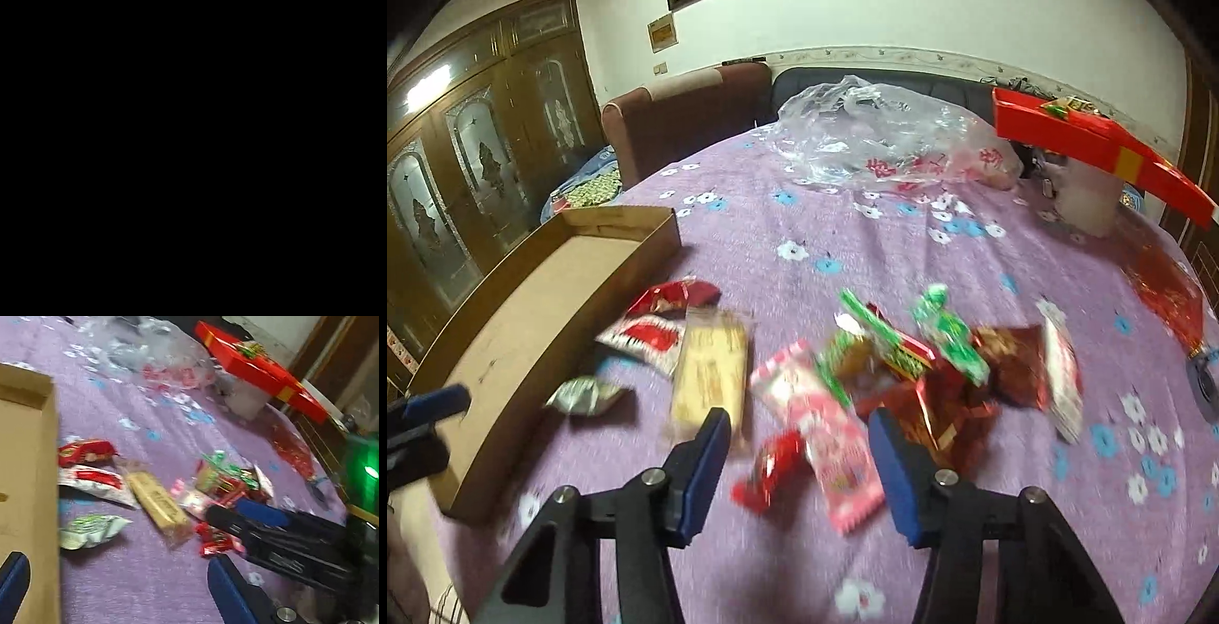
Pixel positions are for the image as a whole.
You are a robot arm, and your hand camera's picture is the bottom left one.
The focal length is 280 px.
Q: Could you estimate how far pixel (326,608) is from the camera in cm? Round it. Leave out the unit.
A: 18
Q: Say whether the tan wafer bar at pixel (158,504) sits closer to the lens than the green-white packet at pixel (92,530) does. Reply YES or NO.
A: NO
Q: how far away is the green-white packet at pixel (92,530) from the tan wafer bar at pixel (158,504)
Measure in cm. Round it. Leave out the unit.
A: 7
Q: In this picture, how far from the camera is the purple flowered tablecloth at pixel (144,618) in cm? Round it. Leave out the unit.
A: 17
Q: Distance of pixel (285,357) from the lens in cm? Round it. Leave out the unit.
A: 194
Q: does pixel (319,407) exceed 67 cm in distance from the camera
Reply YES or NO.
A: NO
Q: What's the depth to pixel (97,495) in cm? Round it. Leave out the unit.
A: 22
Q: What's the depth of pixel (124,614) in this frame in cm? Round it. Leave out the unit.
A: 17
